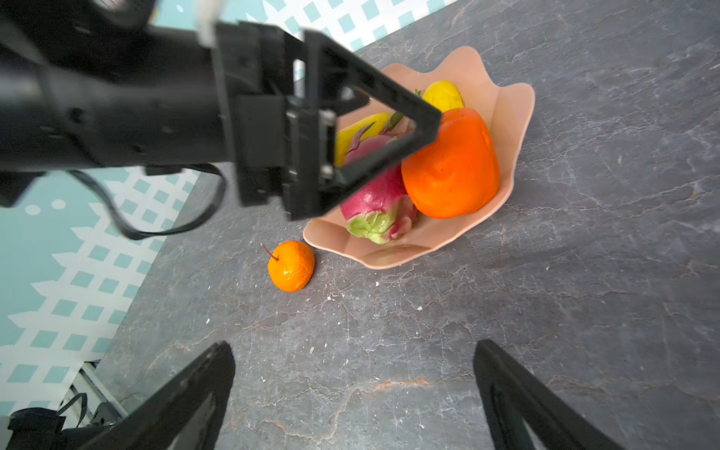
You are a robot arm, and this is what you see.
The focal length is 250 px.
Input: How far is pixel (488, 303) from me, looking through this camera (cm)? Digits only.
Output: 21.3
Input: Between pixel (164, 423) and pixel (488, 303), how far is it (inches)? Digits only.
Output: 8.7
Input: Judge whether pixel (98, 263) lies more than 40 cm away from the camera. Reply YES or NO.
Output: YES.
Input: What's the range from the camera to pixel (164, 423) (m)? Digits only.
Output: 0.065
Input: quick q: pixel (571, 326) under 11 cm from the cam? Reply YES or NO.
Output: NO.
